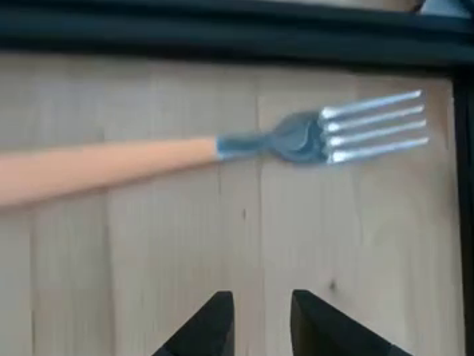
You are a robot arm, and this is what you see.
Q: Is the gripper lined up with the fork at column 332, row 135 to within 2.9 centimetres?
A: no
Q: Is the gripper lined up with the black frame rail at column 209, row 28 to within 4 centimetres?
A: no
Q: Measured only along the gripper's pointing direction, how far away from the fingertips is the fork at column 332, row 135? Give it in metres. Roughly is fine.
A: around 0.10 metres
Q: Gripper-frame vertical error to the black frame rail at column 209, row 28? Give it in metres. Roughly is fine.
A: up by 0.07 metres
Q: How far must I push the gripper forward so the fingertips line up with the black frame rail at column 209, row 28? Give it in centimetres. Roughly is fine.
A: around 9 centimetres
